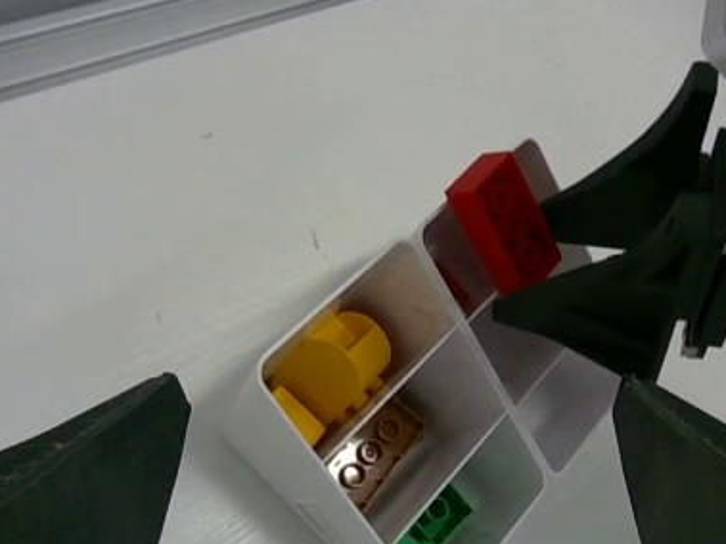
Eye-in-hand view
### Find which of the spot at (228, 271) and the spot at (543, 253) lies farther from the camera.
As for the spot at (228, 271) and the spot at (543, 253), the farther away is the spot at (228, 271).

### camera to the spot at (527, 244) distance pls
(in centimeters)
The spot at (527, 244) appears at a camera distance of 35.3 centimetres.

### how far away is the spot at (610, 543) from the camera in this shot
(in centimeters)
The z-distance from the camera to the spot at (610, 543) is 45.8 centimetres.

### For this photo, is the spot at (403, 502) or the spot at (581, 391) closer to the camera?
When the spot at (403, 502) and the spot at (581, 391) are compared by distance to the camera, the closer is the spot at (403, 502).

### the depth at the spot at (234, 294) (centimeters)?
The picture puts the spot at (234, 294) at a depth of 44.7 centimetres.

